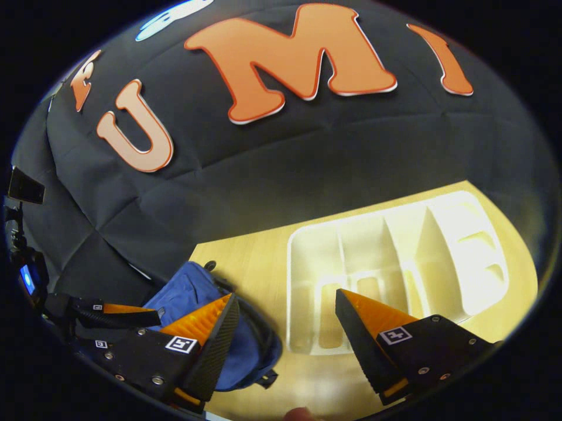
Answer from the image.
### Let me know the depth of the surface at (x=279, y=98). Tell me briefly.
From the viewpoint of this photo, the surface at (x=279, y=98) is 303 mm away.

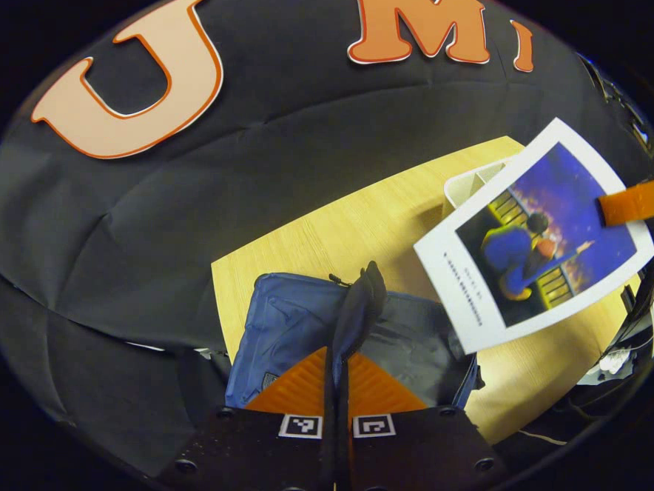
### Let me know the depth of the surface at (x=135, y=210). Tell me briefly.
From the viewpoint of this photo, the surface at (x=135, y=210) is 360 mm away.

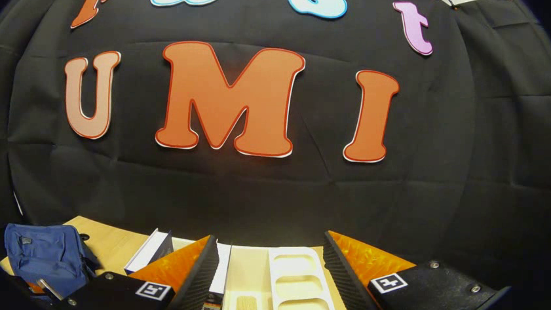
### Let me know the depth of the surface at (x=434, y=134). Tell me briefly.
From the viewpoint of this photo, the surface at (x=434, y=134) is 653 mm away.

